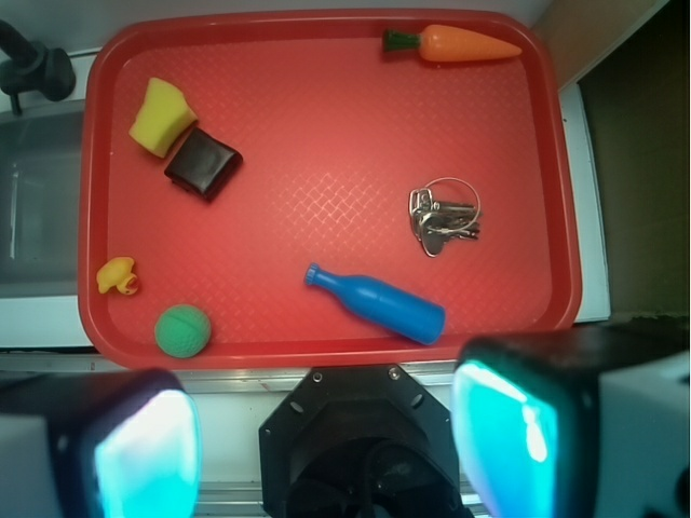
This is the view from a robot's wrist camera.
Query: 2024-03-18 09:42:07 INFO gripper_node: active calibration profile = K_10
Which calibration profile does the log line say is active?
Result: The active calibration profile is K_10.
Query: Estimate, in the real 3D scene, the distance from the blue bottle at column 379, row 304 to pixel column 395, row 258. Tell me briefly.
Result: Roughly 4.7 cm.
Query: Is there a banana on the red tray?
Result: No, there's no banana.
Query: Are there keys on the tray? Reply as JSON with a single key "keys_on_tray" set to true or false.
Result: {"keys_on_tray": true}
Query: Estimate how far from the lens pixel column 16, row 101 is. Tell me briefly.
Result: Looks like 30.9 cm.
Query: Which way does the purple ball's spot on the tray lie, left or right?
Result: Left, but the ball is green.
Query: What's the camera's distance to the blue bottle at column 379, row 304? Tell me briefly.
Result: Roughly 27.2 cm.
